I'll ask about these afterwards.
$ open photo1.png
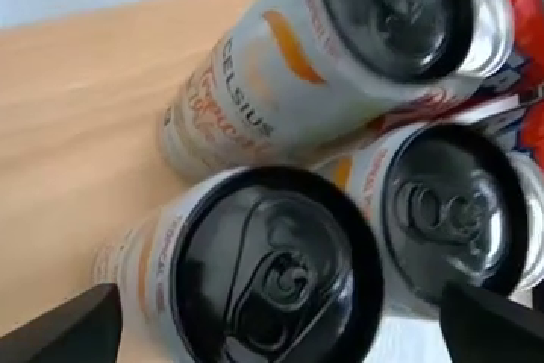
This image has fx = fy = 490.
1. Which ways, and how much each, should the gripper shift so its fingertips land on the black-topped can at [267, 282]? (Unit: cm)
left 0.3 centimeters / up 0.5 centimeters / forward 0.5 centimeters
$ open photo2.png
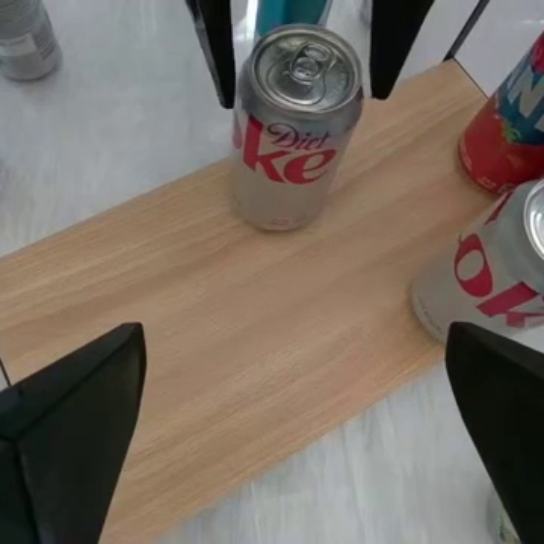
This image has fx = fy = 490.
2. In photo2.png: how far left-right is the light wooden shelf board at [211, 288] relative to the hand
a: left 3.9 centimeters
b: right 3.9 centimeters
a
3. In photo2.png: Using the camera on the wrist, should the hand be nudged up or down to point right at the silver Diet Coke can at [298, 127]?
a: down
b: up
b
